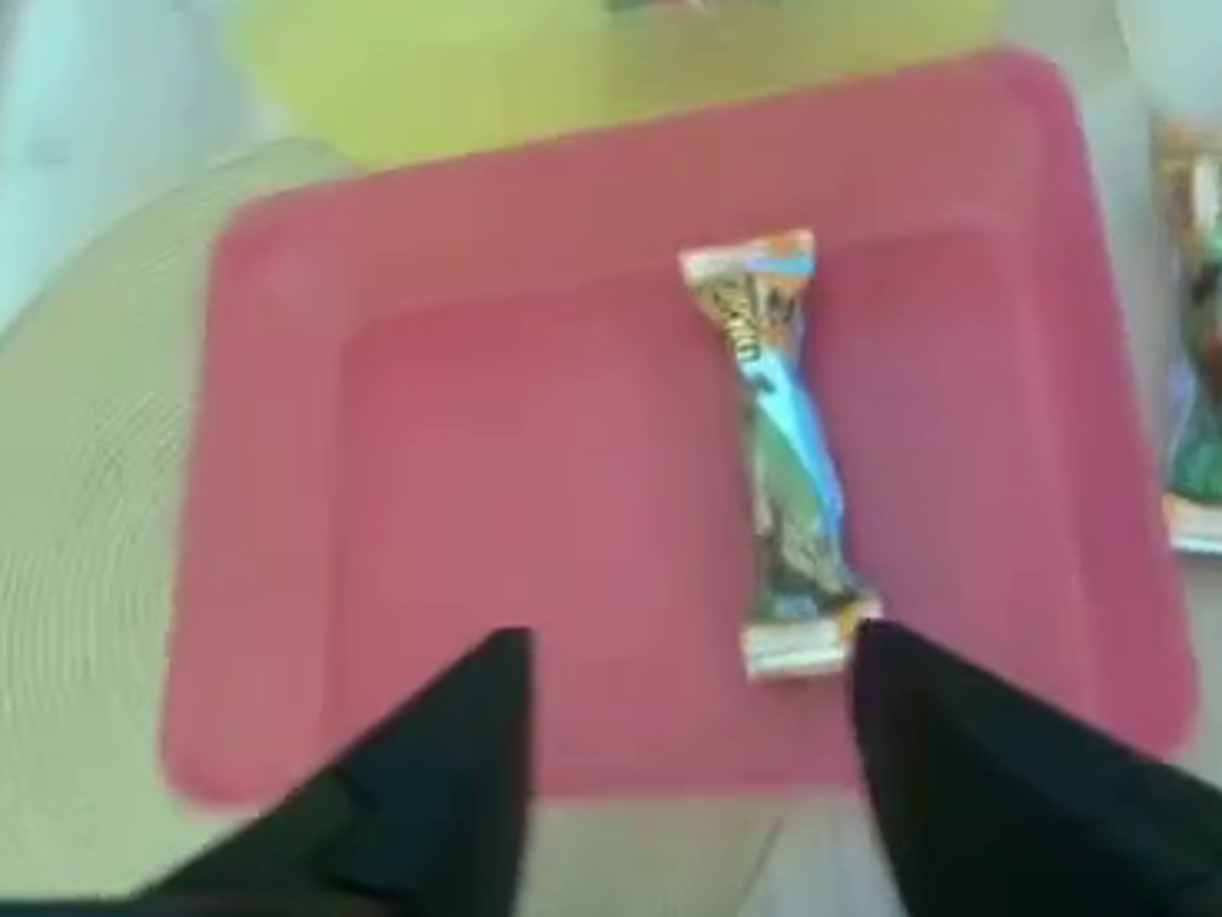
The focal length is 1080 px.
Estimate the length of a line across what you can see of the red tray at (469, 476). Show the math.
Real size ~ 19.2 cm
Opposite edges: (618, 129), (687, 793)
Size in the image = sqrt((687 - 618)**2 + (793 - 129)**2) = 668 px
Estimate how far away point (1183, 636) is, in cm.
23.2
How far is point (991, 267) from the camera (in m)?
0.328
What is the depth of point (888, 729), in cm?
9.5
